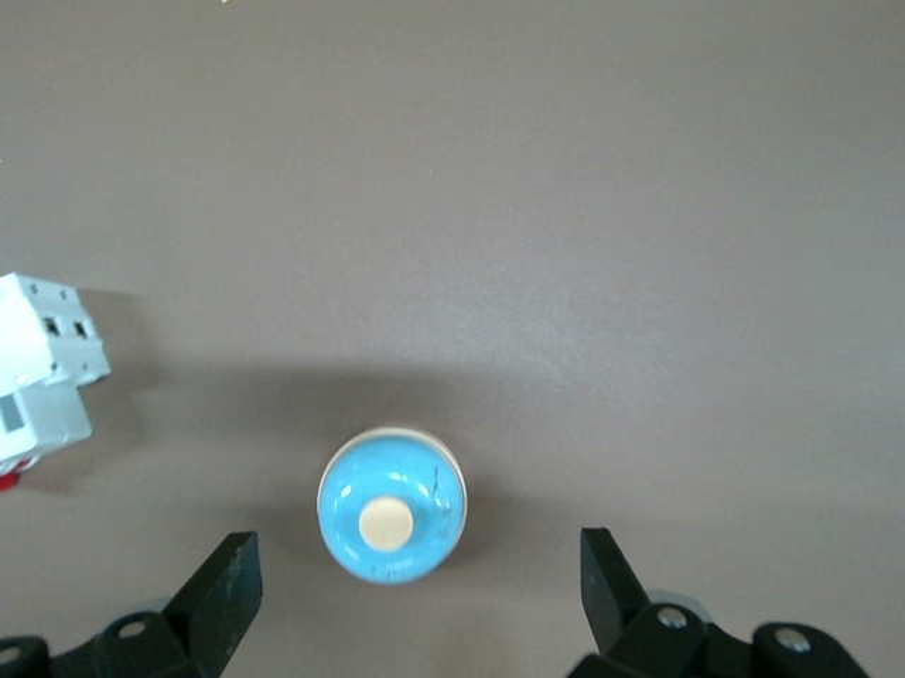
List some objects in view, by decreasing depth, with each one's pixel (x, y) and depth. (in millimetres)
white plastic device: [51, 348], 210 mm
blue round lidded jar: [392, 502], 209 mm

